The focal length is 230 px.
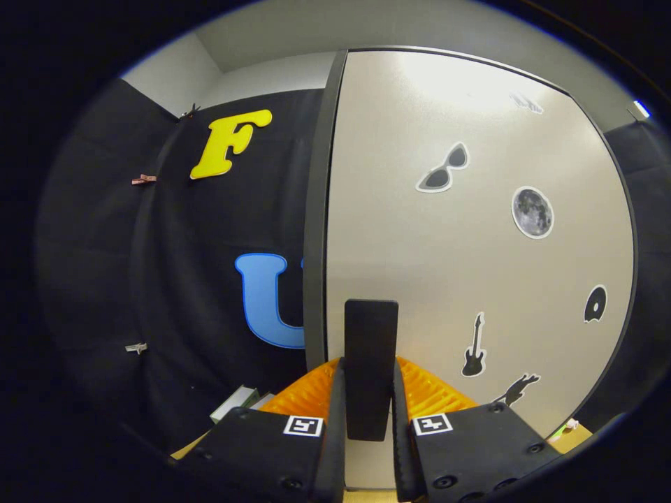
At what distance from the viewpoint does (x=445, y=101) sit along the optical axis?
0.144 meters

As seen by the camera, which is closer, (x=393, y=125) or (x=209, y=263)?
(x=393, y=125)

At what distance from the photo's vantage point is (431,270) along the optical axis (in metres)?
0.138

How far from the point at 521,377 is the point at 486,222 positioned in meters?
0.151

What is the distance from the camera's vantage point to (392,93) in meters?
0.157

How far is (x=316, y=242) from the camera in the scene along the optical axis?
159mm

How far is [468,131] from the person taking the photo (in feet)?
0.453

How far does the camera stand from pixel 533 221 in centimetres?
12.1

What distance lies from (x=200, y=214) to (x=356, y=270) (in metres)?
0.667

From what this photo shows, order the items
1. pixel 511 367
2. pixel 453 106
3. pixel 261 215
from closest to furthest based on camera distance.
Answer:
pixel 511 367
pixel 453 106
pixel 261 215

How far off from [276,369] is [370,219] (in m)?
0.643

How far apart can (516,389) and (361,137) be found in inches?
10.79

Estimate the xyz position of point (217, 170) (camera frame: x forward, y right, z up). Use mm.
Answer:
(627, -391, 299)

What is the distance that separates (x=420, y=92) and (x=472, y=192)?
0.408ft

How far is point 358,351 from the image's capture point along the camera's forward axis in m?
0.110

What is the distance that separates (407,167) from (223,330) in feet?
2.279

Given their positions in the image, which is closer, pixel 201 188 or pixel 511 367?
pixel 511 367

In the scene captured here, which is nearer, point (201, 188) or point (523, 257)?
point (523, 257)

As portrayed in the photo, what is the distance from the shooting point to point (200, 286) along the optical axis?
0.614 m

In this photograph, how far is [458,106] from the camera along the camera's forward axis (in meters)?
0.141

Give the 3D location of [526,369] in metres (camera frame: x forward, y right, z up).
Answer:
(0.111, 0.150, -0.110)

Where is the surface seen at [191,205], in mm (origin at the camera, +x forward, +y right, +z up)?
(629, -474, 175)

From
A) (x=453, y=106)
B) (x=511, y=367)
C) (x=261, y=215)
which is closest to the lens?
(x=511, y=367)
